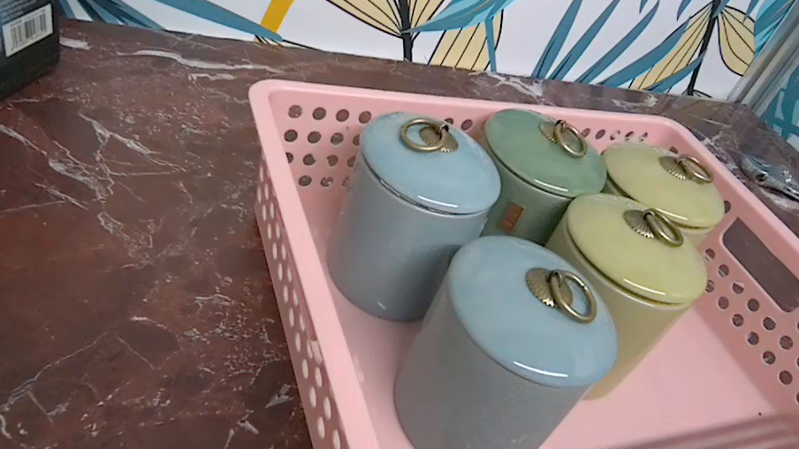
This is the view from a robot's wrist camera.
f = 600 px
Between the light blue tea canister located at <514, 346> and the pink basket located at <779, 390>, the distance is 26 cm.
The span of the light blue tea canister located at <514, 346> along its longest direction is 11 cm.
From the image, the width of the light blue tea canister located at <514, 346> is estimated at 7 cm.
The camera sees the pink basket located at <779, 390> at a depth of 39 cm.
